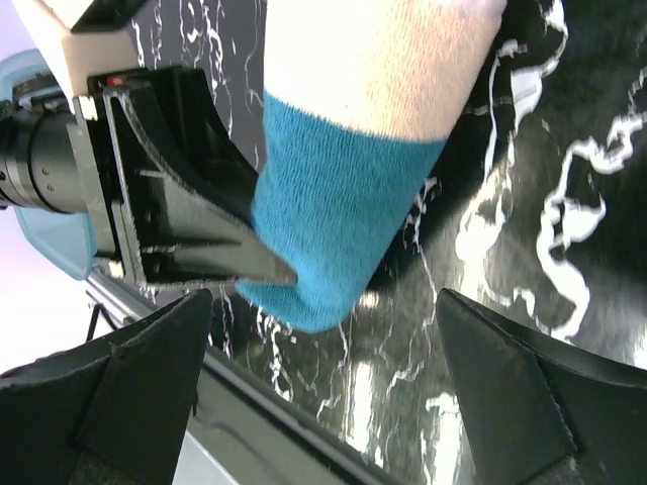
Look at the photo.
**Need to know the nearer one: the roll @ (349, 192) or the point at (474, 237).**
the roll @ (349, 192)

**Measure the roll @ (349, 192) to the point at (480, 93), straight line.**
83 millimeters

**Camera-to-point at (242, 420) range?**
418 millimeters

